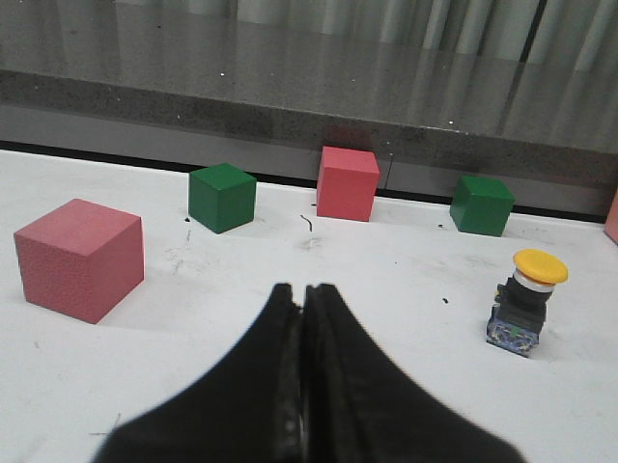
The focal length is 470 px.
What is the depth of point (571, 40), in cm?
112.0
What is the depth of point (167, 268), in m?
0.41
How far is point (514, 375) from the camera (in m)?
0.35
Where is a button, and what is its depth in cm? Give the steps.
Position in the image: (527, 300)
Edges: (503, 348), (545, 253)
Span in pixels = sqrt((545 - 503)^2 + (348 - 253)^2) = 104 px
True span: about 8.1 cm
Depth = focal length * true span / span in pixels = 470 * 8.1 / 104 = 36.6 cm
